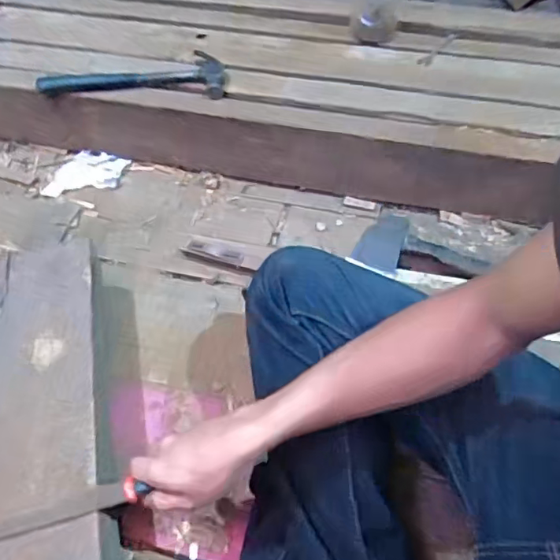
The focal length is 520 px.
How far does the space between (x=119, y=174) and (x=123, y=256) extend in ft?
0.693

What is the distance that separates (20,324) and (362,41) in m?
0.838

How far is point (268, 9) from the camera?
1202mm

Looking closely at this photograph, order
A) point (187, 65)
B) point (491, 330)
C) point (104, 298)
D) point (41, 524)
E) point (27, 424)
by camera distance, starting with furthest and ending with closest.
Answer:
point (187, 65) > point (104, 298) > point (27, 424) > point (41, 524) > point (491, 330)

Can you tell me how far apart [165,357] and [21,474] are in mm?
240

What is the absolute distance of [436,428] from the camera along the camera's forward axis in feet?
1.675

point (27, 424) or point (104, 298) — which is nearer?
point (27, 424)

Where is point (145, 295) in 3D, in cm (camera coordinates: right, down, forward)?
(-20.8, 2.4, 80.3)

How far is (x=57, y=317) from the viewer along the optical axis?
65.7 cm

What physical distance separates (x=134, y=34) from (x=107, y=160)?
1.054 ft

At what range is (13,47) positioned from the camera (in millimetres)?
1068

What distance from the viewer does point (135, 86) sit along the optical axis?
932mm

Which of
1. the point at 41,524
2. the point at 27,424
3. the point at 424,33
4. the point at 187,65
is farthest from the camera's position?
the point at 424,33

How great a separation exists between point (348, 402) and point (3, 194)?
802mm

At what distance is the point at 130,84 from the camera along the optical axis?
0.933 metres

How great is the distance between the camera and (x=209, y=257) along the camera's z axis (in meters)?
0.824

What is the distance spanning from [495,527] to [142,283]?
585 mm

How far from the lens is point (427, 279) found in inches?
32.09

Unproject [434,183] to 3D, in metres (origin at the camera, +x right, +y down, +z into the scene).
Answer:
(0.258, -0.162, 0.868)

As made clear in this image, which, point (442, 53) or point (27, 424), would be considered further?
point (442, 53)

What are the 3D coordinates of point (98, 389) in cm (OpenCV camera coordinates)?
(-24.2, 14.6, 69.6)

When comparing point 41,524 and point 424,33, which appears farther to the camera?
point 424,33

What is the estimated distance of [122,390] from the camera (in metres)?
0.699
